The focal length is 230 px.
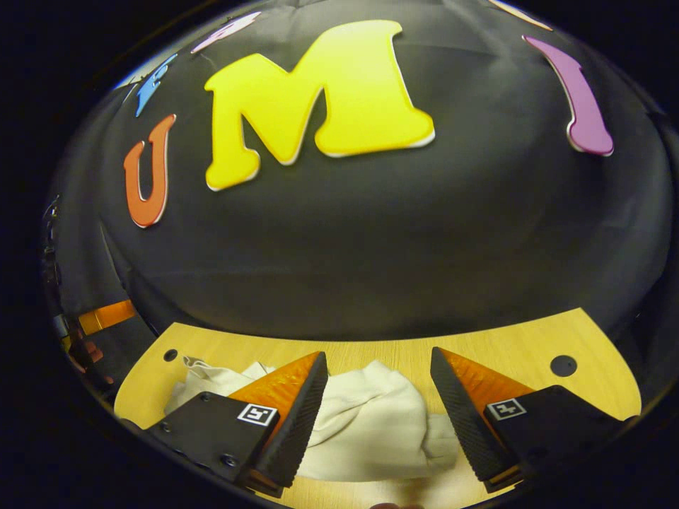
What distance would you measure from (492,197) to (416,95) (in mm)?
182

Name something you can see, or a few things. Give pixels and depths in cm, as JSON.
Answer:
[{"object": "table", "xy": [489, 346], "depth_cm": 29.0}, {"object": "garment", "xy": [369, 425], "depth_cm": 20.5}]

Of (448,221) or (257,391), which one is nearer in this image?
(257,391)

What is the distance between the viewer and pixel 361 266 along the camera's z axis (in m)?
0.328

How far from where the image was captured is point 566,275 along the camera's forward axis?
0.803 feet

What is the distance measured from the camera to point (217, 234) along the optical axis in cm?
37.4

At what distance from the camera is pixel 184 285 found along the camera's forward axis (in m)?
0.465

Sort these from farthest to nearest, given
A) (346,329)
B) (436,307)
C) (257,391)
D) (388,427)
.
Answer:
1. (346,329)
2. (436,307)
3. (388,427)
4. (257,391)

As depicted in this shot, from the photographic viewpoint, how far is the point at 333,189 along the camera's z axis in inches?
11.34

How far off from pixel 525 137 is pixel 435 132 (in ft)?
0.438

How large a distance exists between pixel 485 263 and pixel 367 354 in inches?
10.12

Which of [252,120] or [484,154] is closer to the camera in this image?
[484,154]

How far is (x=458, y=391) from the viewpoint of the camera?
0.250 feet

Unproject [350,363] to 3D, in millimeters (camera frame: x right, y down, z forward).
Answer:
(12, 205, 341)

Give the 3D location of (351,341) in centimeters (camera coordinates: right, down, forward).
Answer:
(1.9, 18.8, 40.4)

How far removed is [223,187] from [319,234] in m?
0.192

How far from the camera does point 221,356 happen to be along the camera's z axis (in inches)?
15.62

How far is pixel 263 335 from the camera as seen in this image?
461 mm
